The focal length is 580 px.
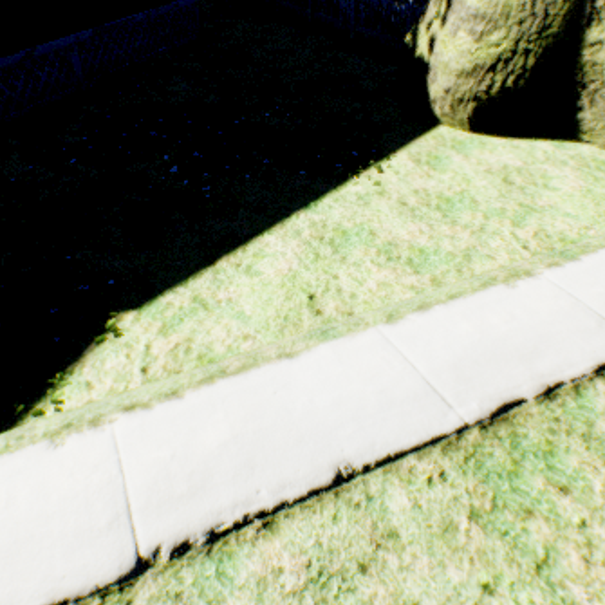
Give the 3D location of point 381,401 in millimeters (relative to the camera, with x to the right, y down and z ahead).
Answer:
(574, 693, 4337)

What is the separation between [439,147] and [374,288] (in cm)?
370

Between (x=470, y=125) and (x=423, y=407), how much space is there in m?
5.78

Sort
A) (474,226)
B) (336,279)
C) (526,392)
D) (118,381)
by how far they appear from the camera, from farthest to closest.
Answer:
(474,226), (336,279), (118,381), (526,392)

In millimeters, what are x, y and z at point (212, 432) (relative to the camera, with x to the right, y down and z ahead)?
(-628, 873, 4155)

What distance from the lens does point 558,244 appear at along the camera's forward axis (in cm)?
612

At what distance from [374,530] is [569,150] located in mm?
6621

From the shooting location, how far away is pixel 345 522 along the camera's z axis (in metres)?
3.60

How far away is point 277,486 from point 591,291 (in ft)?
11.1

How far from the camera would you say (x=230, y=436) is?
413 cm

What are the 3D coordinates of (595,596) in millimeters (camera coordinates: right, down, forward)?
(1514, 1496, 3248)

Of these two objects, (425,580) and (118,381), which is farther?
(118,381)

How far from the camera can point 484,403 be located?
4299mm

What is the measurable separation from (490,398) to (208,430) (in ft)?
6.67

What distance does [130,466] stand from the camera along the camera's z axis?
3.95 meters

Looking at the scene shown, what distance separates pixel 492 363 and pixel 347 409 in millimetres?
1227

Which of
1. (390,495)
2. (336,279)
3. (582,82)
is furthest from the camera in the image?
(582,82)

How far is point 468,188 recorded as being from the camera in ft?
23.6

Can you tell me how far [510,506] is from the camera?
3.66m

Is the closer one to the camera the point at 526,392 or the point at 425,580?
the point at 425,580

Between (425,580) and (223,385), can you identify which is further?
(223,385)

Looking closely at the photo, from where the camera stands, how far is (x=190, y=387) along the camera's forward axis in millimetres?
4488

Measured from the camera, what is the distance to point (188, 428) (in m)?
4.19
